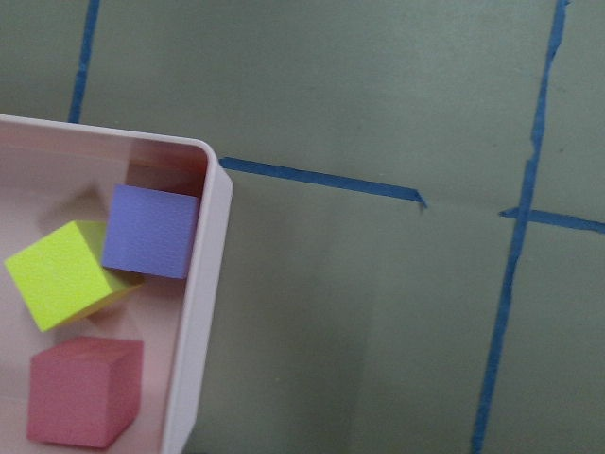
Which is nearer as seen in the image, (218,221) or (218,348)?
(218,221)

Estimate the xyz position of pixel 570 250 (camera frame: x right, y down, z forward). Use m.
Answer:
(0.223, 0.021, 0.362)

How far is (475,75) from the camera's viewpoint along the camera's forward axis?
37.0cm

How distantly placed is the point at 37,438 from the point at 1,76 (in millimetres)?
309

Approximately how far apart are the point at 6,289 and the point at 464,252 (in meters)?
0.40

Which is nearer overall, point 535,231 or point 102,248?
point 102,248

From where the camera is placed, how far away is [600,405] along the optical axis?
0.36 m

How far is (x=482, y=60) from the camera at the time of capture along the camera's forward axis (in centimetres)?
37.0

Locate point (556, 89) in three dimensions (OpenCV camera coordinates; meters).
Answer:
(0.213, -0.114, 0.366)

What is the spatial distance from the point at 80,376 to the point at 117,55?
27.0 centimetres

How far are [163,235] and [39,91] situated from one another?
198 mm

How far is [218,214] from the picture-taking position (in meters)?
0.34

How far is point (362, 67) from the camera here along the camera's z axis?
37.5cm

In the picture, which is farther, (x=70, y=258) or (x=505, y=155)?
(x=505, y=155)

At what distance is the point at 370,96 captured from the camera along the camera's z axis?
0.37 metres

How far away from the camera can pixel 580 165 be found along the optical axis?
36.3cm

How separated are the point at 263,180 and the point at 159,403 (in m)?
0.21

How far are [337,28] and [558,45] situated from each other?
18.7cm

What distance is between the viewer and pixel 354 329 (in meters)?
0.37

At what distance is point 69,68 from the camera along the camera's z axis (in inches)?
15.27

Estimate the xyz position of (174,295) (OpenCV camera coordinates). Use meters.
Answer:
(-0.110, 0.060, 0.375)
